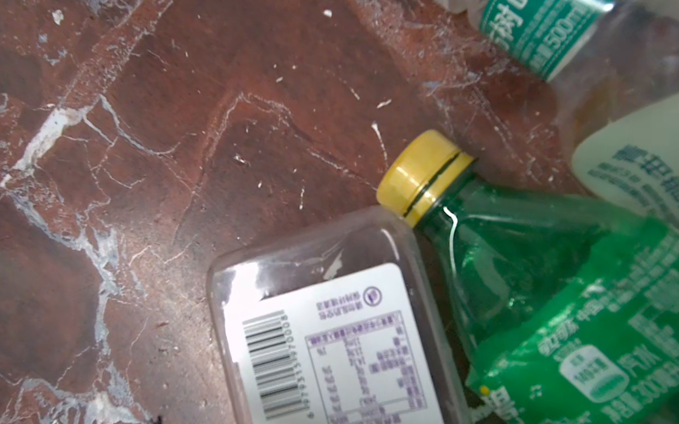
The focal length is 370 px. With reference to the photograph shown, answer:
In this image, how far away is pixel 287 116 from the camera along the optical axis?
0.15 m

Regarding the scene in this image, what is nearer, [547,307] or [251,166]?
[547,307]

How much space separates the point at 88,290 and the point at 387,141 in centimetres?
14.0

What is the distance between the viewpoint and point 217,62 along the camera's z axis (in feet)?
0.52

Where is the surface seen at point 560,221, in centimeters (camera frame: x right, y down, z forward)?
(6.2, 0.3, 11.4)

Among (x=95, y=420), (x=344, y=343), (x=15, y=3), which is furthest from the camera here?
(x=15, y=3)

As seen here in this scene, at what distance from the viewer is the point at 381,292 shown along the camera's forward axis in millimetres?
105

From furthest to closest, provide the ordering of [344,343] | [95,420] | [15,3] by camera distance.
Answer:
1. [15,3]
2. [95,420]
3. [344,343]

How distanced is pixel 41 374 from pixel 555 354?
0.20 metres

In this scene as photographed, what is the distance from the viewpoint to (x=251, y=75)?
6.15 inches

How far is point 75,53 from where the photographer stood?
0.530 ft

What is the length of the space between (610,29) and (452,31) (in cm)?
5.8

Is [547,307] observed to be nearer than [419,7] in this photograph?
Yes

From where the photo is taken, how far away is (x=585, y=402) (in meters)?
0.11

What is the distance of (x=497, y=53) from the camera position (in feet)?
0.50

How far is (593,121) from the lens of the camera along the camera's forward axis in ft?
0.39

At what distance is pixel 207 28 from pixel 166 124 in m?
0.04

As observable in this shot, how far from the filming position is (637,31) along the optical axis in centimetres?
10.4

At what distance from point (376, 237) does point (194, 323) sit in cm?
8.8

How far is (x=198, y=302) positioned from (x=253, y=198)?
47 mm

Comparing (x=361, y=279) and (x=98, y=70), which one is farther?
(x=98, y=70)

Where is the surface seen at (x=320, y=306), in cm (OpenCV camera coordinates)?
(-0.6, 2.6, 10.6)

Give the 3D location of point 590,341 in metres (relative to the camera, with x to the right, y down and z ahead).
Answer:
(0.066, 0.033, 0.105)
